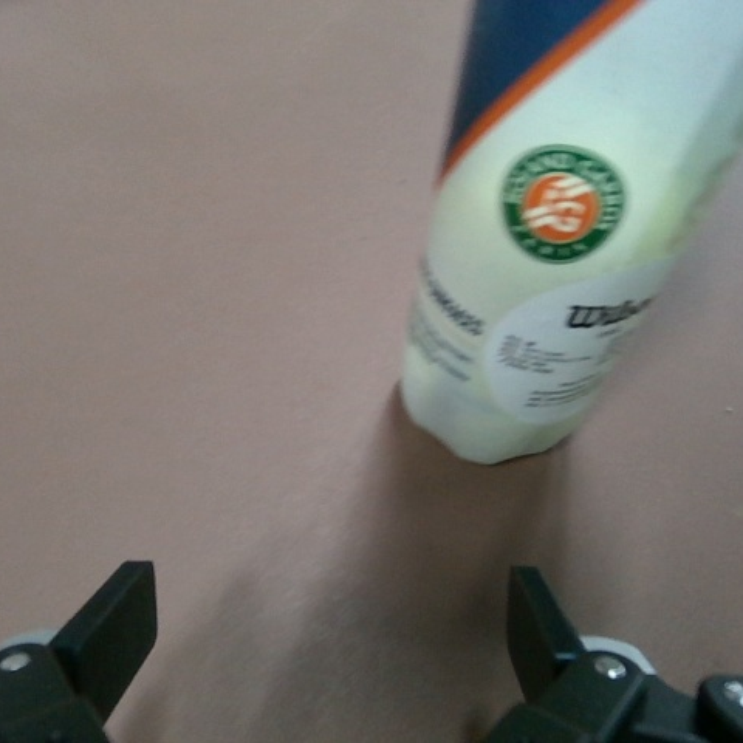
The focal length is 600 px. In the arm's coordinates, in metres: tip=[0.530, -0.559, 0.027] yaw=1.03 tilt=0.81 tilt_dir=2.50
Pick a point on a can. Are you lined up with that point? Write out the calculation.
Can: at (568, 265)
Spot straight below the gripper: (330, 633)
Gap right in the picture ≈ 0.051 m
Gap up in the picture ≈ 0.051 m
Picture right, in the arm's axes = (cos(yaw), sin(yaw)) = (cos(1.03), sin(1.03)) = (0.515, 0.857)
Picture up, in the arm's axes = (-sin(yaw), cos(yaw)) = (-0.857, 0.515)
Move = gap right × picture right + gap up × picture up = 0.051 × (0.515, 0.857) + 0.051 × (-0.857, 0.515) = (-0.017, 0.070) m
Goal = tip + move = (0.530, -0.559) + (-0.017, 0.070) = (0.513, -0.489) m
Length of the move = √((-0.017)² + 0.070²) = 0.072 m
Lined up (within 0.02 m)? 0.072 ≥ 0.02, so no
